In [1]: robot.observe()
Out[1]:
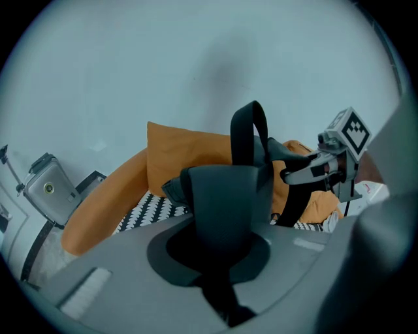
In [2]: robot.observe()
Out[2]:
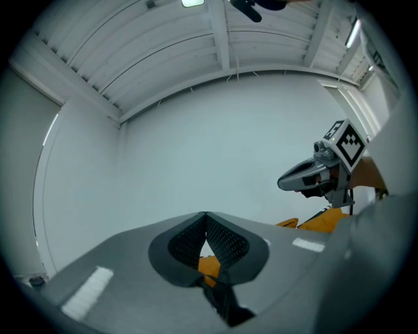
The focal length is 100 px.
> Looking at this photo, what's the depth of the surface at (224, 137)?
approximately 1.037 m
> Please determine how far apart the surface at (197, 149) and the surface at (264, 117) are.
approximately 0.888 m
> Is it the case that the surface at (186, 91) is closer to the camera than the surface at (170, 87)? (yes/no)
no
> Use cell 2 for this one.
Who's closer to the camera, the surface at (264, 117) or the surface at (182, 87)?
the surface at (264, 117)
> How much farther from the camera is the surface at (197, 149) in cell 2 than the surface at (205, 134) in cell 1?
0.646 m
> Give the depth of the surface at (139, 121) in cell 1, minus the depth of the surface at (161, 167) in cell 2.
-0.544 m
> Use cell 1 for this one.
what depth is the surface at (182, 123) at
approximately 0.521 m
